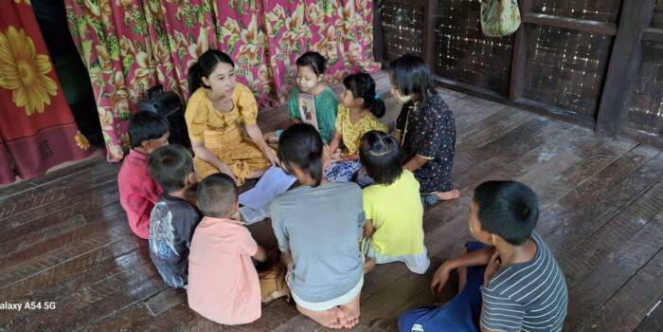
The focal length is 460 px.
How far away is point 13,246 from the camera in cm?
222

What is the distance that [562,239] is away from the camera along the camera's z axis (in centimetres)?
201

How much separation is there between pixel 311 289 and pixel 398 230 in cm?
43

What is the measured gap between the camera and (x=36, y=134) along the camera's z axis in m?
2.74

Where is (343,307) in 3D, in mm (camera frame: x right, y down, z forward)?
(42, 505, 1649)

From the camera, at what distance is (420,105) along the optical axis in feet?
6.89

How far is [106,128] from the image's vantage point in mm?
2863

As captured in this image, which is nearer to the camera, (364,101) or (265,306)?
(265,306)

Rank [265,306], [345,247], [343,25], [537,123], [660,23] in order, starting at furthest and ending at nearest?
[343,25] → [537,123] → [660,23] → [265,306] → [345,247]

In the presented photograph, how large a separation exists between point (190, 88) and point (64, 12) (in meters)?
1.08

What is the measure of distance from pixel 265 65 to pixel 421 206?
2.15 m

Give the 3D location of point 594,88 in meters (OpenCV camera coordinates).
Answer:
(1.59, -0.47, 2.80)

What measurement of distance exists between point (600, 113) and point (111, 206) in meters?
2.88

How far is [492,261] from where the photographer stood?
1428mm

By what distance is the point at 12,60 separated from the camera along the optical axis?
2.53 m

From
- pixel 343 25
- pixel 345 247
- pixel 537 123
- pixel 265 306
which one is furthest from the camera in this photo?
pixel 343 25

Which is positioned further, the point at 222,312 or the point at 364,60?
the point at 364,60

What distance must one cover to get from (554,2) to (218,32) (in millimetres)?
2171

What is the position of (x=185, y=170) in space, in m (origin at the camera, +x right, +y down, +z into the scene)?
(-0.54, 0.02, 1.70)

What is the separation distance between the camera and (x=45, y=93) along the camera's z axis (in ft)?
8.85

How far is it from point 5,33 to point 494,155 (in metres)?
2.78

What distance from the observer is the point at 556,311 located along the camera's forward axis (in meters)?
1.28

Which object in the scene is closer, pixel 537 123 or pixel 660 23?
pixel 660 23
